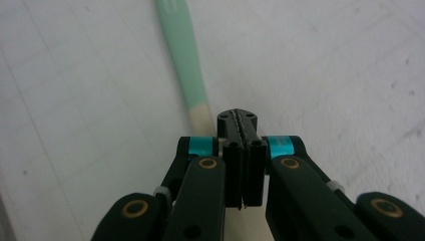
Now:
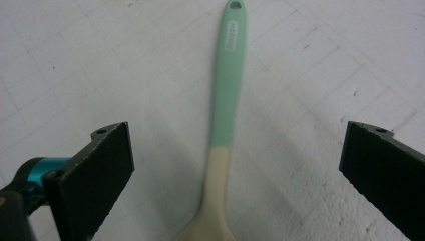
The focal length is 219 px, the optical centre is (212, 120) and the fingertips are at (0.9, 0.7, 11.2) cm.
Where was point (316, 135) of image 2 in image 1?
[365, 97]
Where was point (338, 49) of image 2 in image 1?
[390, 15]
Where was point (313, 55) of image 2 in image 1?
[363, 19]
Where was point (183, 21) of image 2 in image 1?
out of view
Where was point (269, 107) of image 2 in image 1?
[316, 66]
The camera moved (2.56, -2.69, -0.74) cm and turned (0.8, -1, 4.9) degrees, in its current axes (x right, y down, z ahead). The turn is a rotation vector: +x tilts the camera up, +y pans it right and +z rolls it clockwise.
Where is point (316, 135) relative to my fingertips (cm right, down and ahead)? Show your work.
Same point in image 1: (365, 97)
Lens distortion: small
Without the rotation = (365, 97) rotated by (-0.8, 1, -4.9) degrees = (368, 87)
Parallax in x = 368 − 316 = 52 px
Pixels from centre = 368 − 212 = 156 px
Depth = (focal length × move right − pixels from centre × move ahead) ÷ parallax = (219 × 2.56 − 156 × (-0.74)) ÷ 52 = (560.64 − (-115.44)) ÷ 52 = 676.08 ÷ 52 = 13.0 cm
Right of the camera = (x − centre x) × depth ÷ focal length = (316 − 212) × 13.0 ÷ 219 = 6.2 cm
Down from the camera = (y − centre y) × depth ÷ focal length = (135 − 120) × 13.0 ÷ 219 = 0.9 cm
Offset = (right, down, depth) − fingertips = (6.2, 0.9, 13.0) − (0.9, 0.7, 11.2) = (5.3, 0.2, 1.8) cm
Between the fingers? no
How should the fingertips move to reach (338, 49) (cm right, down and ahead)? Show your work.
Same point in image 1: (390, 15)
Lens distortion: small
Without the rotation = (390, 15) rotated by (-0.8, 1, -4.9) degrees = (386, 2)
Parallax in x = 386 − 338 = 48 px
Pixels from centre = 386 − 212 = 174 px
Depth = (focal length × move right − pixels from centre × move ahead) ÷ parallax = (219 × 2.56 − 174 × (-0.74)) ÷ 48 = (560.64 − (-128.76)) ÷ 48 = 689.4 ÷ 48 = 14.4 cm
Right of the camera = (x − centre x) × depth ÷ focal length = (338 − 212) × 14.4 ÷ 219 = 8.3 cm
Down from the camera = (y − centre y) × depth ÷ focal length = (49 − 120) × 14.4 ÷ 219 = -4.7 cm
Offset = (right, down, depth) − fingertips = (8.3, -4.7, 14.4) − (0.9, 0.7, 11.2) = (7.4, -5.4, 3.2) cm
Between the fingers? no
